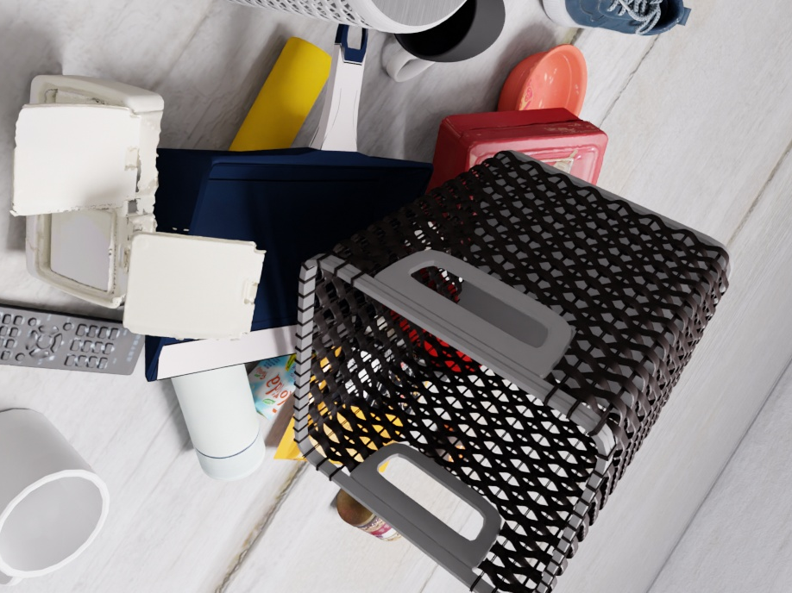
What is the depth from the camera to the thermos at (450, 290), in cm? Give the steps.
Edge pixels: (430, 267), (453, 373)
True size across the view ≈ 12.1 cm
Apparent size = √((453 - 430)² + (373 - 267)²) = 108 px
Focal length ≈ 790 px
Depth = focal length · true size / apparent size = 790 · 12.1 / 108 = 88.5 cm
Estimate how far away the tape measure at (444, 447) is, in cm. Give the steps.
Edge pixels: (457, 428), (443, 466)
True size across the view ≈ 5.5 cm
Apparent size = √((457 - 443)² + (466 - 428)²) = 40 px
Depth = focal length · true size / apparent size = 790 · 5.5 / 40 = 108.6 cm
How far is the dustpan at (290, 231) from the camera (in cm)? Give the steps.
Edge pixels: (157, 178), (429, 178)
True size across the view ≈ 20.9 cm
Apparent size = 429 - 157 = 272 px
Depth = focal length · true size / apparent size = 790 · 20.9 / 272 = 60.7 cm
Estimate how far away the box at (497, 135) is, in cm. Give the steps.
Edge pixels: (434, 151), (607, 144)
True size across the view ≈ 18.0 cm
Apparent size = √((607 - 434)² + (151 - 144)²) = 173 px
Depth = focal length · true size / apparent size = 790 · 18.0 / 173 = 82.2 cm
